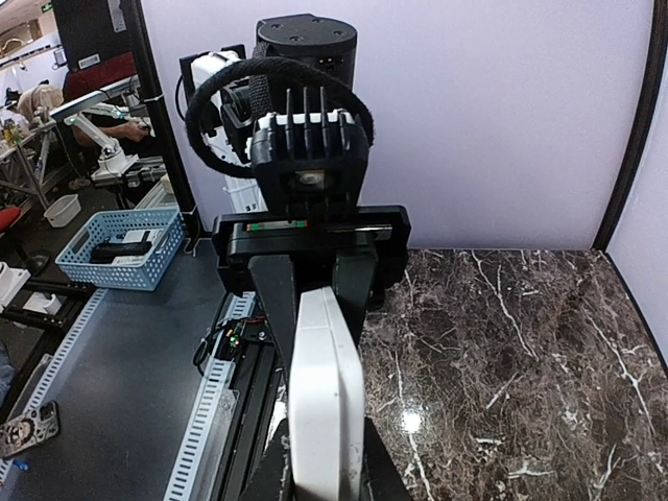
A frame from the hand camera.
distance from camera to the blue basket near <115, 245>	81 centimetres
more distant of the point at <426, 348> / the point at <139, 319>	The point at <139, 319>
the point at <373, 314> distance to camera	63 centimetres
the point at <525, 258> to the blue basket near <115, 245> straight line	98 centimetres
lens-to-point at <525, 258> distance	69 centimetres
straight-line distance the point at <426, 348> to the point at <303, 245>	46 centimetres
nearest to cam (the point at <310, 187>|the point at <303, 245>)	The point at <310, 187>
the point at <54, 72> depth (from camera)	268 centimetres
